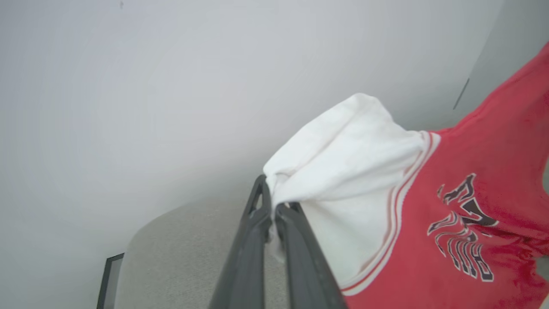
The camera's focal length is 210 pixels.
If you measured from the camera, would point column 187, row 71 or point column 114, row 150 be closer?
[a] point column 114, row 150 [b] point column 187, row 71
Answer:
b
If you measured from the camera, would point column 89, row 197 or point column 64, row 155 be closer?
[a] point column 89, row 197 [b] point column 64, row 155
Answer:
b
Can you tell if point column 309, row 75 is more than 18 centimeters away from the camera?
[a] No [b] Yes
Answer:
b
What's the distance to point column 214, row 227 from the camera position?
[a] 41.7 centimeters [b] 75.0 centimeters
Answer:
a
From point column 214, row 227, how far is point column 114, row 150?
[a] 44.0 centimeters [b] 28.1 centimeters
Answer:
b
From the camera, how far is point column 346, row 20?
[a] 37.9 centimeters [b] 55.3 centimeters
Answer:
a
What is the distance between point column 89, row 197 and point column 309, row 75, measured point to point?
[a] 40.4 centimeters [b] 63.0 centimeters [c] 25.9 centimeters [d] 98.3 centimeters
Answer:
b
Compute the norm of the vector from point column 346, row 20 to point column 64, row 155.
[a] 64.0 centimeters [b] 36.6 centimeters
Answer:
a
